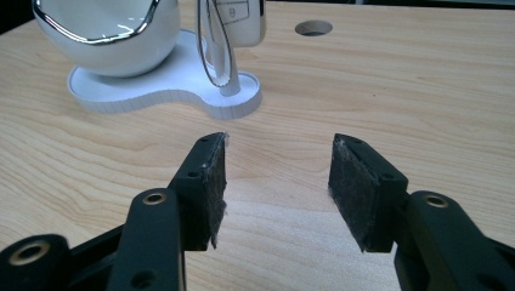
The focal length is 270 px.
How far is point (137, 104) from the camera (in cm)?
27.2
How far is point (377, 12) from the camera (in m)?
0.36
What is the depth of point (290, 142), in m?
0.22
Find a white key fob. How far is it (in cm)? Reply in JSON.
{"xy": [239, 22], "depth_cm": 17.9}
